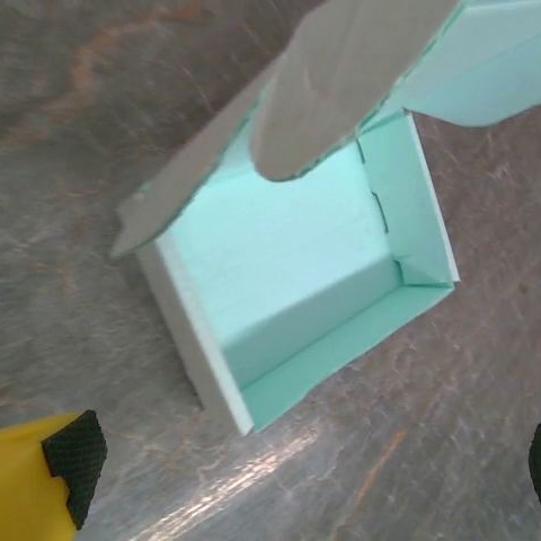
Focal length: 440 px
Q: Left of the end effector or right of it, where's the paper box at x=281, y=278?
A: left
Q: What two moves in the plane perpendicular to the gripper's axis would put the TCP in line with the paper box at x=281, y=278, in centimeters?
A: 2.0 cm left, 3.3 cm down
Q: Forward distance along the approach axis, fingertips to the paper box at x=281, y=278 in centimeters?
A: 13.9 cm
